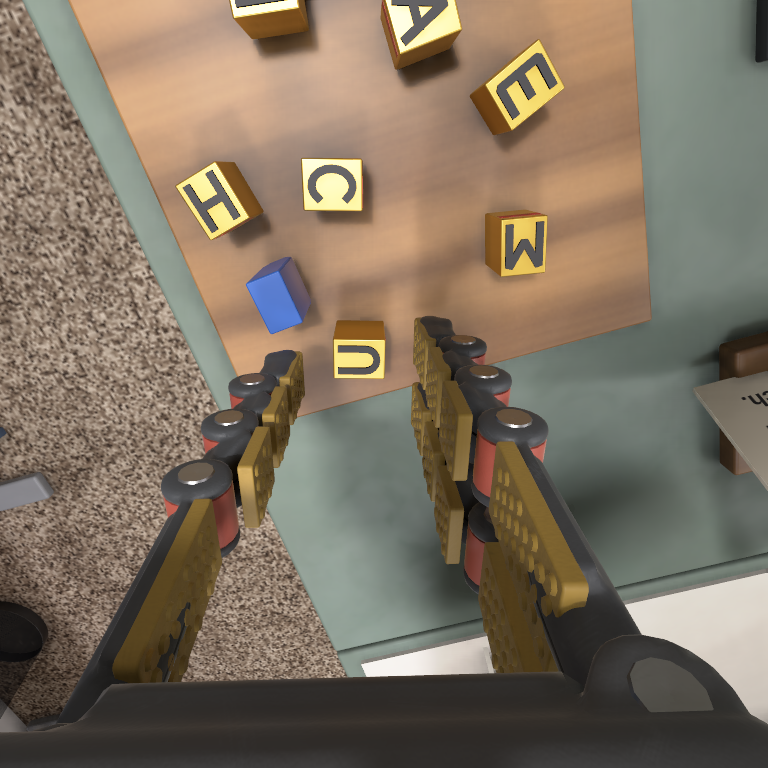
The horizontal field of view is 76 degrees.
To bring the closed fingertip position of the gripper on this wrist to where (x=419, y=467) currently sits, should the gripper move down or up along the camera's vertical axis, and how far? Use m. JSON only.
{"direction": "down", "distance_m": 0.043}

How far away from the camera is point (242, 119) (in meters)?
0.19

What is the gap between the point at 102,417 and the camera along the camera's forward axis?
116.0 cm

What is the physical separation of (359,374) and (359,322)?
0.097 feet

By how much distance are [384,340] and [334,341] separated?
0.02m

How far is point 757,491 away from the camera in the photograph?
0.28 m

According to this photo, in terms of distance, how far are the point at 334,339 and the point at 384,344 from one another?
21 mm

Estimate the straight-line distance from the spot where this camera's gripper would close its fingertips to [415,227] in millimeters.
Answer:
87

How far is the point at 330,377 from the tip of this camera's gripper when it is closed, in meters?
0.07

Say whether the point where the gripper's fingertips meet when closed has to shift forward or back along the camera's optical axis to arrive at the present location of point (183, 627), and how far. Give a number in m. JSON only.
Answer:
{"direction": "back", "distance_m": 0.085}

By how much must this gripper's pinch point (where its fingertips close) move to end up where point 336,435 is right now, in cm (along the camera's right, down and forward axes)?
(-1.6, 2.4, 9.3)

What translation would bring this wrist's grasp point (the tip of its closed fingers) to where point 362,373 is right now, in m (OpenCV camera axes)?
(0.000, -0.008, 0.038)

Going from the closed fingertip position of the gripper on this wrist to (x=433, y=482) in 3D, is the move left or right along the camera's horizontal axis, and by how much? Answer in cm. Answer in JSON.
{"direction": "right", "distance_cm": 2.4}

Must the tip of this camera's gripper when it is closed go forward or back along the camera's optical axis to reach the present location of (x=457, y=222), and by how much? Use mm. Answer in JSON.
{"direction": "forward", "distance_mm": 43}

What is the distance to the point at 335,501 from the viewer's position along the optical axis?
0.915 ft

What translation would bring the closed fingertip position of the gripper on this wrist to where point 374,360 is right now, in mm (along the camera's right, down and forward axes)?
(5, -14, 36)

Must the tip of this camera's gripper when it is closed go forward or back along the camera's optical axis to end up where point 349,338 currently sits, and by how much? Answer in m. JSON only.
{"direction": "forward", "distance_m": 0.034}

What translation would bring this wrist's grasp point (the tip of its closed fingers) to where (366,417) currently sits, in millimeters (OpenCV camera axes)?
(0, 14, 89)

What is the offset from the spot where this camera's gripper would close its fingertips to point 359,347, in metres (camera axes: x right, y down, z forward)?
(-0.001, -0.019, 0.034)

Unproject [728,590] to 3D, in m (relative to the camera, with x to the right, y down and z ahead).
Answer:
(0.221, 0.133, 0.313)
